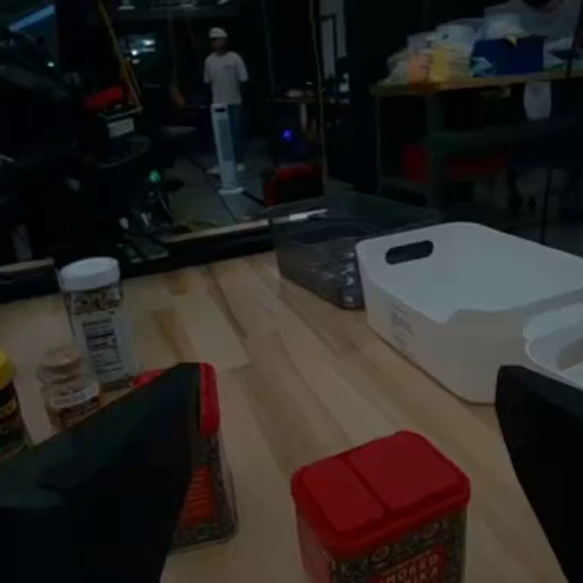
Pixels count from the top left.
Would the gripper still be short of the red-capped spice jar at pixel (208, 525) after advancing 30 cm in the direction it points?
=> No.
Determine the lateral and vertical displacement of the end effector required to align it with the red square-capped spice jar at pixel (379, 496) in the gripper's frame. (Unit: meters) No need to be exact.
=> right by 0.02; down by 0.09
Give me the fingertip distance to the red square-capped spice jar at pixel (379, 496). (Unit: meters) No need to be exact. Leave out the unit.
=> 0.11
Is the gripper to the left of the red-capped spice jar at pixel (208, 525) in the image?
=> No.
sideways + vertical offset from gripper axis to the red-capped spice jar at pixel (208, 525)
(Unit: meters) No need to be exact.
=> left by 0.06; down by 0.16
